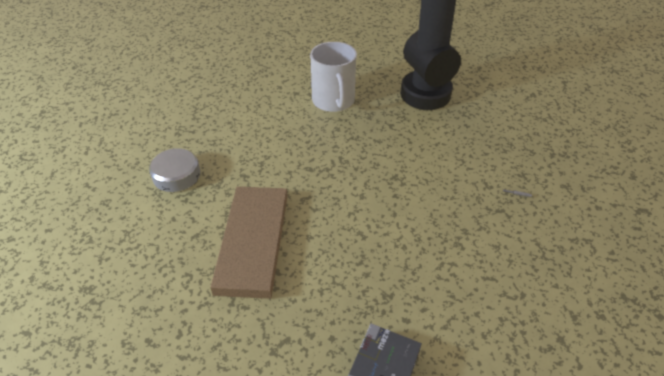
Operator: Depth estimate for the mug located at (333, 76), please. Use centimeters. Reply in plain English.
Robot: Roughly 98.4 cm from the viewpoint.
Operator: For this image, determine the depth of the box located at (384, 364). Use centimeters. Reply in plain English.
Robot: 63.1 cm or so.
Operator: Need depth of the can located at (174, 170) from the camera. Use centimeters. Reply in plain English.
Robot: The depth is 87.1 cm.
